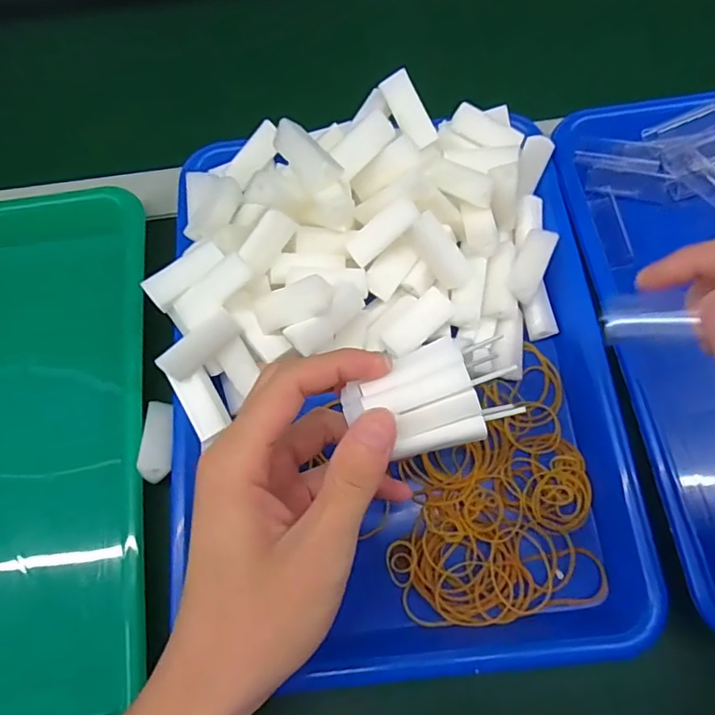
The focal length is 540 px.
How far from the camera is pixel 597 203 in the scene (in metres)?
0.363

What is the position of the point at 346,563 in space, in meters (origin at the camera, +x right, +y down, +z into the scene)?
(-0.004, 0.078, 0.203)

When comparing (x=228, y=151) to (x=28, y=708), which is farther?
(x=28, y=708)

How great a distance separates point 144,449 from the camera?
297mm

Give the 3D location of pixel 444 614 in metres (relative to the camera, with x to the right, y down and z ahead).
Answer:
(0.045, 0.135, 0.282)

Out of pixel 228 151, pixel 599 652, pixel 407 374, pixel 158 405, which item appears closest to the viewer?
pixel 407 374

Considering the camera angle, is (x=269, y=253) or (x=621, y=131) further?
(x=621, y=131)

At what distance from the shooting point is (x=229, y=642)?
194 mm

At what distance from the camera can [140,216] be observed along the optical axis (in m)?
0.357

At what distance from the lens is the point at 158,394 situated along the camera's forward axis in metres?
0.325

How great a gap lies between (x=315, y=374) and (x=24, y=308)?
400 millimetres

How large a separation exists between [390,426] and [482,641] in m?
0.141

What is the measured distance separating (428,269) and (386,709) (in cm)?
24.7

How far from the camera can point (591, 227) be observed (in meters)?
0.336

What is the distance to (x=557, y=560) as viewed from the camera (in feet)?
0.954

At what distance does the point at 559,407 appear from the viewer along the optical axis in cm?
32.1

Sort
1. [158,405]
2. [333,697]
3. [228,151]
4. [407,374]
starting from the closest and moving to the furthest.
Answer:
[407,374], [333,697], [158,405], [228,151]

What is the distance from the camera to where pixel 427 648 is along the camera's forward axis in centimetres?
27.5

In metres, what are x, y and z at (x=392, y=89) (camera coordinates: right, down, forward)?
(0.021, -0.160, 0.322)

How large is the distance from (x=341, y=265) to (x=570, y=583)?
0.217 meters

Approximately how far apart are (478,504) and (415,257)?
0.147m

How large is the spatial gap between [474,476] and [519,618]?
75 mm

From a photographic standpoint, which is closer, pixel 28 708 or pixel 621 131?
pixel 621 131
